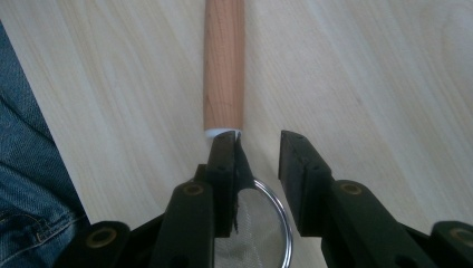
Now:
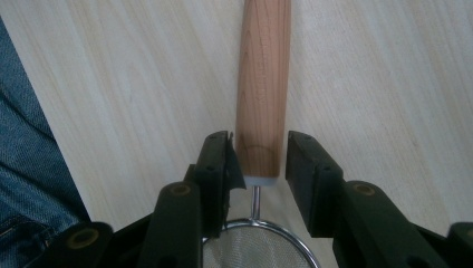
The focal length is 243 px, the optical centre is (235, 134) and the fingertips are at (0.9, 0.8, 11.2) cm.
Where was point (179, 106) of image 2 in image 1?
[157, 86]
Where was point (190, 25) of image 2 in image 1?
[163, 18]
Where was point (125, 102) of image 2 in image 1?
[110, 87]
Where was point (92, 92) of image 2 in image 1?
[82, 82]
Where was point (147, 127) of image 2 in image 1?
[130, 107]
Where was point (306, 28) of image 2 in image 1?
[259, 13]
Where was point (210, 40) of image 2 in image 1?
[181, 30]
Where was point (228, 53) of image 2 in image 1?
[197, 38]
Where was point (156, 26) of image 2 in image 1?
[136, 21]
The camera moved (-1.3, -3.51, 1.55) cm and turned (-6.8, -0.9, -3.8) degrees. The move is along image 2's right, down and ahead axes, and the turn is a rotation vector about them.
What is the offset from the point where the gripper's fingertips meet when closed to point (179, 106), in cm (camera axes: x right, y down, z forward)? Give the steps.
Same point in image 1: (157, 86)
Lens distortion: small
Without the rotation = (157, 86) rotated by (6.8, 0.9, 3.8) degrees = (163, 50)
Shift in y = 50 - 106 = -56 px
Pixels from centre = 50 - 134 = -84 px
Depth = (focal length * move down - pixels from centre * move ahead) / shift = (243 * (-3.51) - (-84) * 1.55) / (-56) = (-852.93 - (-130.2)) / (-56) = -722.73 / (-56) = 12.9 cm
Right of the camera = (x - centre x) * depth / focal length = (179 - 235) * 12.9 / 243 = -3.0 cm
Down from the camera = (y - centre y) * depth / focal length = (106 - 134) * 12.9 / 243 = -1.5 cm
From the fingertips = (right, down, depth) - fingertips = (-3.0, -1.5, 12.9) - (0.9, 0.8, 11.2) = (-3.9, -2.3, 1.7) cm
Is that point where the fingertips would close? no
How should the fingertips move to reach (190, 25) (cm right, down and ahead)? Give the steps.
Same point in image 1: (163, 18)
Lens distortion: small
Without the rotation = (163, 18) rotated by (6.8, 0.9, 3.8) degrees = (172, -24)
Shift in y = -24 - 25 = -49 px
Pixels from centre = -24 - 134 = -158 px
Depth = (focal length * move down - pixels from centre * move ahead) / shift = (243 * (-3.51) - (-158) * 1.55) / (-49) = (-852.93 - (-244.9)) / (-49) = -608.03 / (-49) = 12.4 cm
Right of the camera = (x - centre x) * depth / focal length = (190 - 235) * 12.4 / 243 = -2.3 cm
Down from the camera = (y - centre y) * depth / focal length = (25 - 134) * 12.4 / 243 = -5.6 cm
From the fingertips = (right, down, depth) - fingertips = (-2.3, -5.6, 12.4) - (0.9, 0.8, 11.2) = (-3.2, -6.4, 1.2) cm
Is that point where the fingertips would close? no
